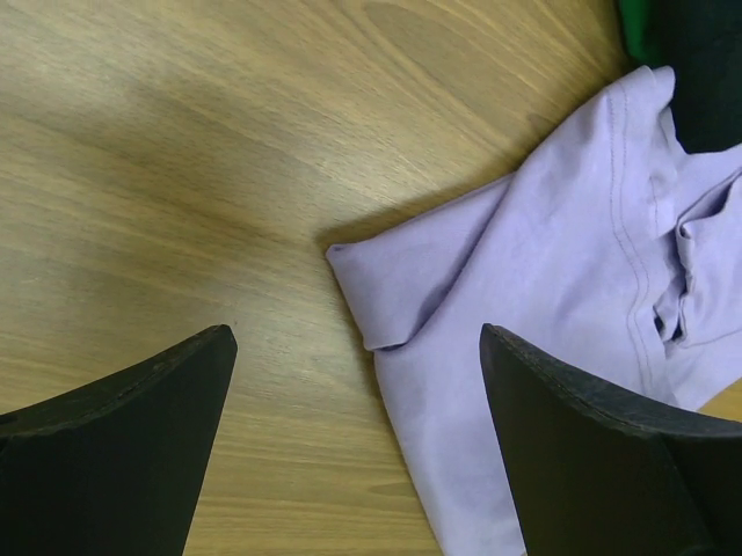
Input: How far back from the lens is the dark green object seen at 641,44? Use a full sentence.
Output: The dark green object seen at 641,44 appears at a camera distance of 22.0 cm.
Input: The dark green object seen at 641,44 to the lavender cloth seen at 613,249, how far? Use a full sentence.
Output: The segment joining the dark green object seen at 641,44 and the lavender cloth seen at 613,249 has a length of 10.9 cm.
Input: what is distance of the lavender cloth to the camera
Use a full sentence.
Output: Measured from the camera, the lavender cloth is 26.8 cm away.
